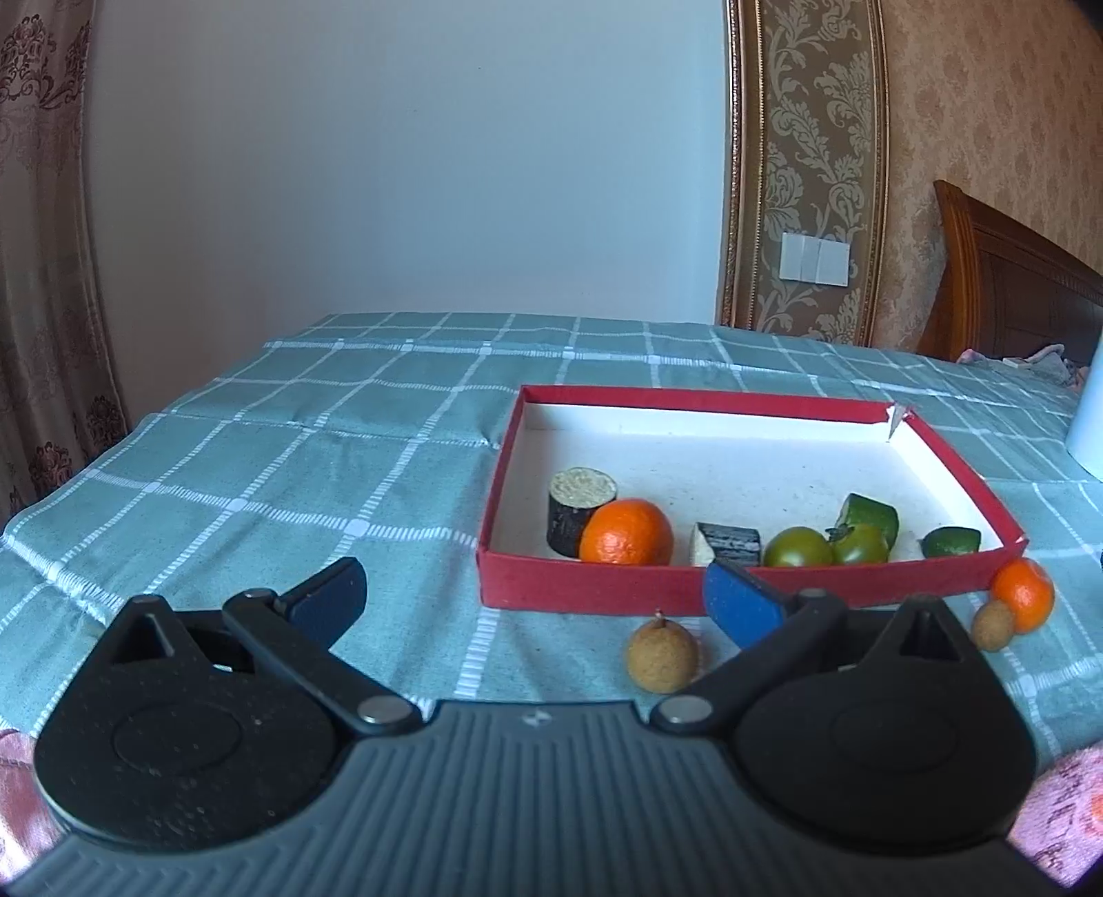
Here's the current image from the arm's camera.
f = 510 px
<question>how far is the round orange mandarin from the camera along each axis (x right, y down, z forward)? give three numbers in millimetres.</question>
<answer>(36, 39, 202)</answer>
